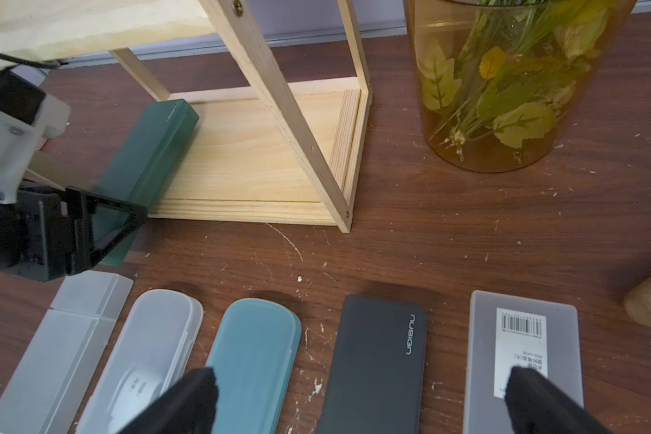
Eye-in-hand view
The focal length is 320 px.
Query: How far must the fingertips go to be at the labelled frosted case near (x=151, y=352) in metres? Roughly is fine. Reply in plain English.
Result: Roughly 0.29 meters.
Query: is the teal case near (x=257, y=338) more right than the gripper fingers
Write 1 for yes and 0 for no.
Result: 0
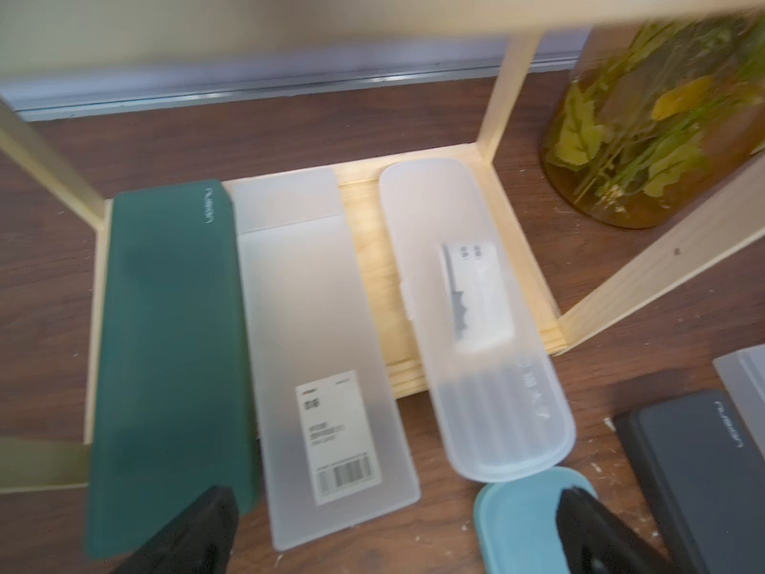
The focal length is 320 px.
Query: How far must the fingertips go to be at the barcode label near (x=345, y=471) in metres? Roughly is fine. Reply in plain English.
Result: Roughly 0.07 meters.
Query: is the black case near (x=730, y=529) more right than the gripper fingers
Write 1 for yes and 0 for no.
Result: 1
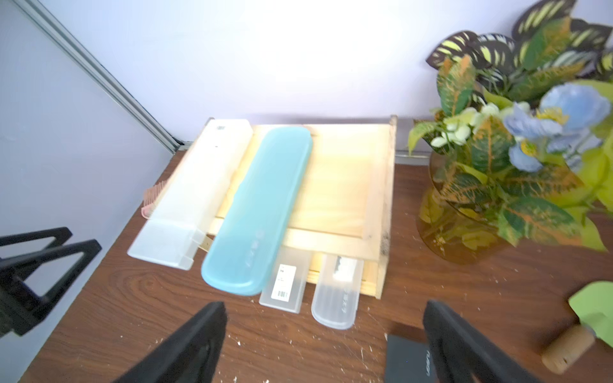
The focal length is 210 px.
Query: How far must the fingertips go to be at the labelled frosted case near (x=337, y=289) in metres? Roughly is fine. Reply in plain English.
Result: Roughly 0.31 meters.
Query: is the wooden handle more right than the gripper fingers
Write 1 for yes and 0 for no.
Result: 1
